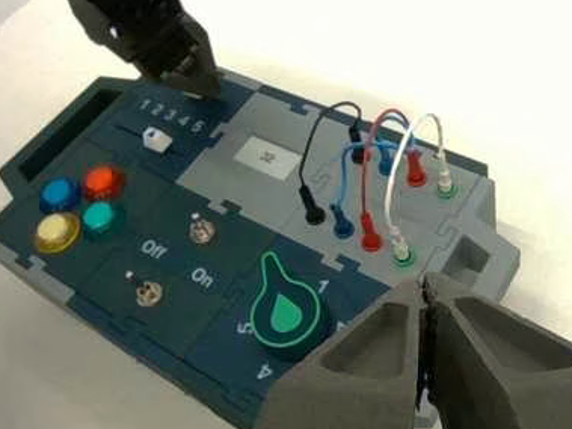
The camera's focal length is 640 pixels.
<question>Seen from the camera, which is farther off, pixel (411,322) or pixel (550,166)?</question>
<answer>pixel (550,166)</answer>
<question>Distance, pixel (495,24) to pixel (39,151) (inches)? Leave out the unit.</question>
<answer>17.0</answer>
<question>Give me the depth of pixel (130,224). (in inches) Leave out the unit.</question>
<answer>18.6</answer>
<question>Tell me if pixel (39,151) is nearer to the camera than 30 in. Write 1 for yes and 0 for no.</question>
<answer>1</answer>
